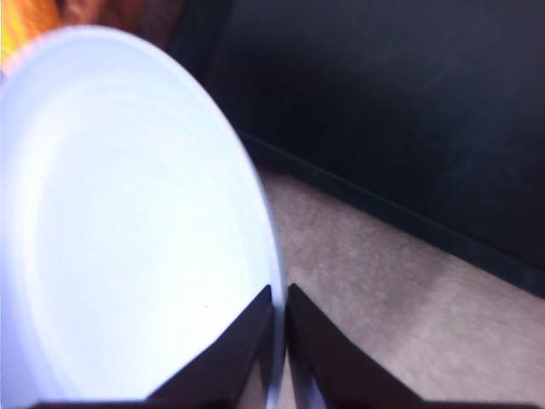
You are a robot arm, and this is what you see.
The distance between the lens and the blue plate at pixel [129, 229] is 0.175 m.
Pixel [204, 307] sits 0.156 m from the camera.
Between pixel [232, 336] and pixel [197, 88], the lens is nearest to pixel [232, 336].
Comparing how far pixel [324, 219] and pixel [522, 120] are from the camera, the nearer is pixel [522, 120].
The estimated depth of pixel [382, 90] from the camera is 0.199 m.
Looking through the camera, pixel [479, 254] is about 0.175 m away.
